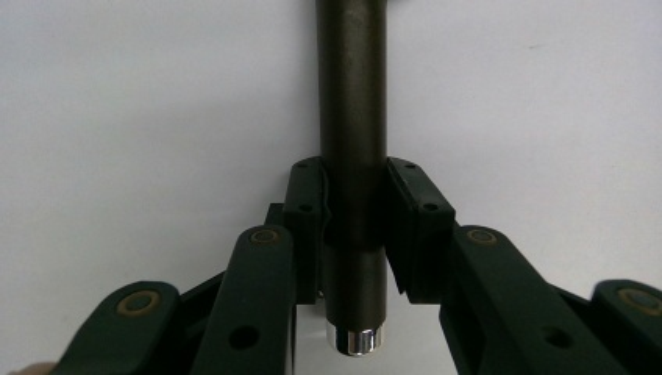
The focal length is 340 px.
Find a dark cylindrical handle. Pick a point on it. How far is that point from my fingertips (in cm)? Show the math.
Where the fingertips would meet: pixel (361, 207), depth ≈ 11.2 cm
Dark cylindrical handle: pixel (350, 19), depth ≈ 7.8 cm
Forward = object depth - fingertip depth = 7.8 - 11.2 = -3.4 cm
Right of the fingertips ≈ -0.6 cm
Down from the fingertips ≈ -4.5 cm
Total distance = √(forward² + right² + down²) = √((-3.4)² + (-0.6)² + (-4.5)²) = 5.7 cm
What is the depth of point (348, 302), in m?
0.086
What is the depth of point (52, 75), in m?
0.087
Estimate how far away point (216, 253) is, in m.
0.106
